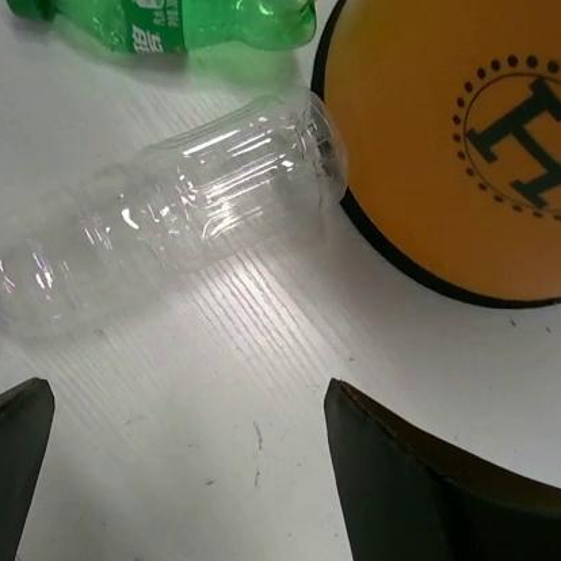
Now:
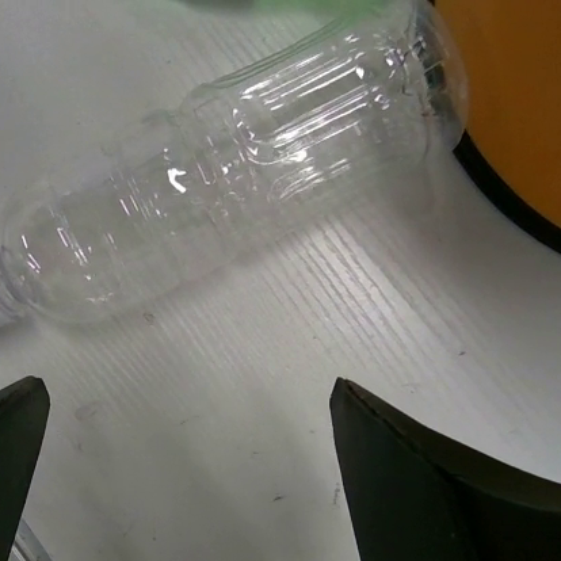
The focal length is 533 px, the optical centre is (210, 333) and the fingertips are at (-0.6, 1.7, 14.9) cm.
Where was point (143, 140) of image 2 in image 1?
[104, 186]
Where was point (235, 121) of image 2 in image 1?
[178, 174]
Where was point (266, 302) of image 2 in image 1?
[197, 320]
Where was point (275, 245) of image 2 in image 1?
[205, 274]
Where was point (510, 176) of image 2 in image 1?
[380, 224]
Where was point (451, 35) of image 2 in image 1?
[335, 122]
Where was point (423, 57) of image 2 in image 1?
[315, 135]
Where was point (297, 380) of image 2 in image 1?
[223, 383]
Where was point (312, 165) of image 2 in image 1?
[234, 211]
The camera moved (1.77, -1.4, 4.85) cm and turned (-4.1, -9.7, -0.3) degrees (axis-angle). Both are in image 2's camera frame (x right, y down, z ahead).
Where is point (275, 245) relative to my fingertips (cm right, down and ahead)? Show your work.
Match in image 1: (205, 274)
Lens distortion: small
Corrected for the turn = (205, 274) rotated by (4.1, 9.7, 0.3) degrees = (297, 234)
Parallax in x = 297 - 275 = 22 px
Pixels from centre = 297 - 210 = 87 px
Depth = (focal length * move right - pixels from centre * move ahead) / parallax = (533 * 1.77 - 87 * 4.85) / 22 = (943.41 - 421.95) / 22 = 521.46 / 22 = 23.7 cm
Right of the camera = (x - centre x) * depth / focal length = (275 - 210) * 23.7 / 533 = 2.9 cm
Down from the camera = (y - centre y) * depth / focal length = (245 - 333) * 23.7 / 533 = -3.9 cm
Offset = (right, down, depth) - fingertips = (2.9, -3.9, 23.7) - (-0.6, 1.7, 14.9) = (3.5, -5.6, 8.8) cm
Is that point where the fingertips would close? no
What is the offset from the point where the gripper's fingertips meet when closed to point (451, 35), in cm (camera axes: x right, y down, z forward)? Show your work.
Match in image 1: (335, 122)
Lens distortion: small
Corrected for the turn = (335, 122) rotated by (4.1, 9.7, 0.3) degrees = (443, 63)
Parallax in y = 63 - 35 = 28 px
Pixels from centre = 63 - 333 = -270 px
Depth = (focal length * move down - pixels from centre * move ahead) / parallax = (533 * (-1.4) - (-270) * 4.85) / 28 = (-746.2 - (-1309.5)) / 28 = 563.3 / 28 = 20.1 cm
Right of the camera ~ 9.2 cm
Down from the camera ~ -11.4 cm
Offset = (right, down, depth) - fingertips = (9.2, -11.4, 20.1) - (-0.6, 1.7, 14.9) = (9.8, -13.1, 5.2) cm
Is that point where the fingertips would close? no
